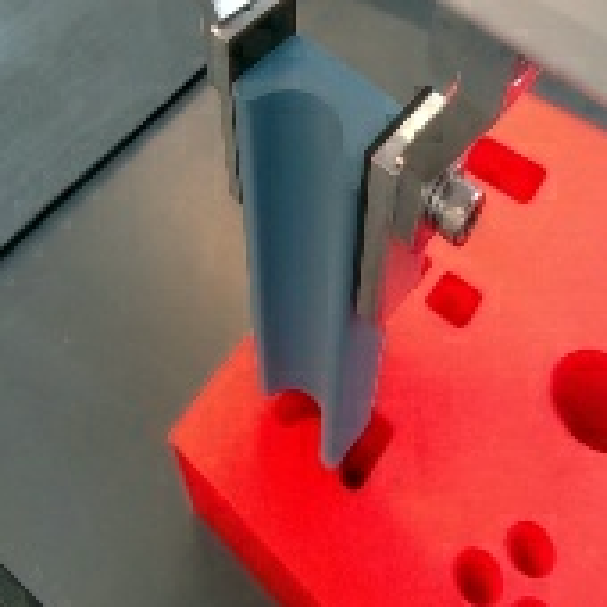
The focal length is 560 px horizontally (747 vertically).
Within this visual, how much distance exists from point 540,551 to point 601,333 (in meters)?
0.07

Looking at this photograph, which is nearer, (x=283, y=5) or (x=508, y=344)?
(x=283, y=5)

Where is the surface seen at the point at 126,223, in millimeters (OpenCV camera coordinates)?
(-106, -36, 334)

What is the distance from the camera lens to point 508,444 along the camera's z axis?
0.665ft

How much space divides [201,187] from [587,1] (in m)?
0.30

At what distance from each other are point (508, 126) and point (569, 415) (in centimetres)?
11.5

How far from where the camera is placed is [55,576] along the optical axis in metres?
0.23

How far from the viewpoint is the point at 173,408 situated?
0.27 metres

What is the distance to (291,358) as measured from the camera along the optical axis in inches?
7.28

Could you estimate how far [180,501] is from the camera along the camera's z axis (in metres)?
0.25

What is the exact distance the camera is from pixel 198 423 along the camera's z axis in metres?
0.21

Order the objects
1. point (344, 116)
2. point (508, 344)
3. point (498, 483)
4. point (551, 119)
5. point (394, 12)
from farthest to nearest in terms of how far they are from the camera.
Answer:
point (394, 12), point (551, 119), point (508, 344), point (498, 483), point (344, 116)

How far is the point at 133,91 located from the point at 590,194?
0.911 feet

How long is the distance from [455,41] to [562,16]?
2.8 cm

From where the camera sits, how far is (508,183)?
0.28 metres

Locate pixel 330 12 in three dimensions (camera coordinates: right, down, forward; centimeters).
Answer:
(2.0, -16.7, 43.7)

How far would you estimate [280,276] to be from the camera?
0.531 feet

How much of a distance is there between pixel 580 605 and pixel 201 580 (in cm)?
14.3

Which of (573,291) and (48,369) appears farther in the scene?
(48,369)

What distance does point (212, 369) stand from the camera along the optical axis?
28.1 cm

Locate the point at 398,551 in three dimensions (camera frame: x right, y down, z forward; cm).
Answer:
(3.2, 6.3, 18.5)

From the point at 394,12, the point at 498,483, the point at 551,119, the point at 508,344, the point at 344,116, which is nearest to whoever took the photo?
the point at 344,116

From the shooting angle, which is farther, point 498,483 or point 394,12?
point 394,12
